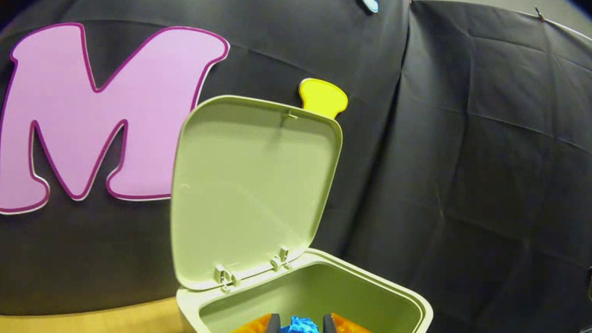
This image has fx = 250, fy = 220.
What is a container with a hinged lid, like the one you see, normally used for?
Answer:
Holding trash or storing things
Let me know the depth of point (x=201, y=213). Answer in cm. Answer in a sentence.
Answer:
Point (x=201, y=213) sits about 19.8 cm away.
Quick one: depth of the open green bin at (x=344, y=301) (cm)? Tell me briefly.
Answer:
Roughly 28.4 cm.
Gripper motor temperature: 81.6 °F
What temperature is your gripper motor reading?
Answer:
My gripper motor is reading 81.6 °F.
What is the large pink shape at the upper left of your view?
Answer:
A letter M
Which of these two is further from the camera: point (x=94, y=245), point (x=498, y=273)? Answer in a sentence.
Answer:
The more distant is point (x=498, y=273).
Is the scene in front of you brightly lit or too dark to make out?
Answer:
Brightly lit
